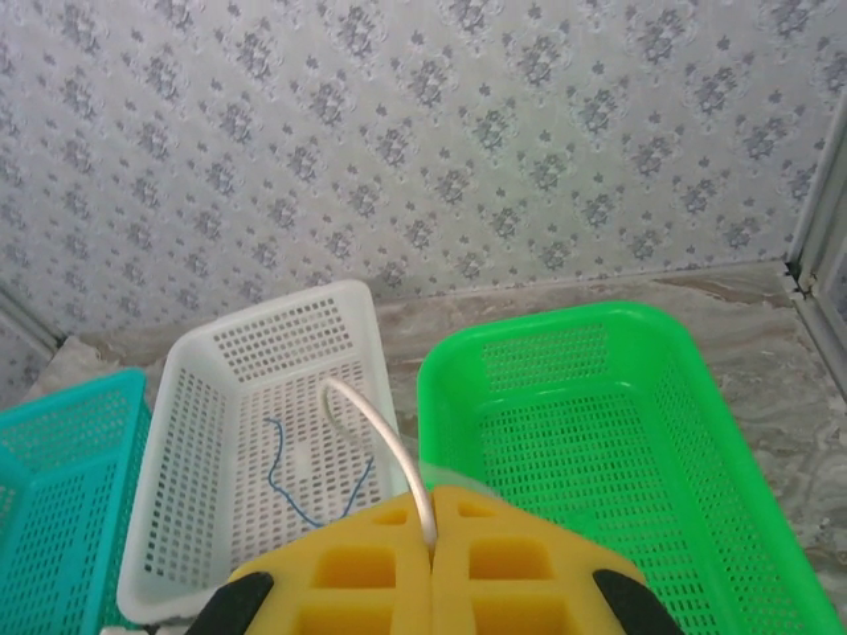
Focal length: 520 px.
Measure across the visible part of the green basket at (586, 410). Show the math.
Real span ≈ 33.4 cm
Opposite edges: (462, 332), (805, 559)
Apparent span = √((805 - 462)² + (559 - 332)²) = 411 px
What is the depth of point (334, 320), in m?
0.67
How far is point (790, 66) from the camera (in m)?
0.50
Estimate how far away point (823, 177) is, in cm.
57.5
